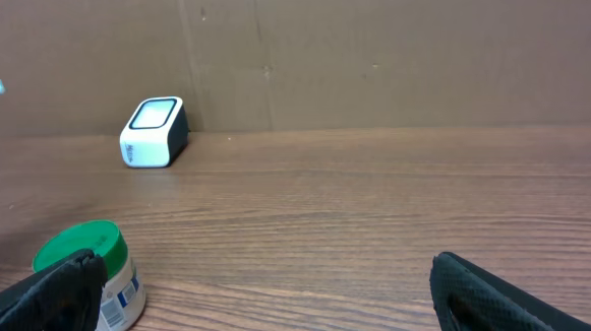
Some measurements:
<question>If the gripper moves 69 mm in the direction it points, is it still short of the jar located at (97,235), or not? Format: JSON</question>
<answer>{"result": true}</answer>
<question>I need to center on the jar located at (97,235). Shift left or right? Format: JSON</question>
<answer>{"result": "left"}</answer>
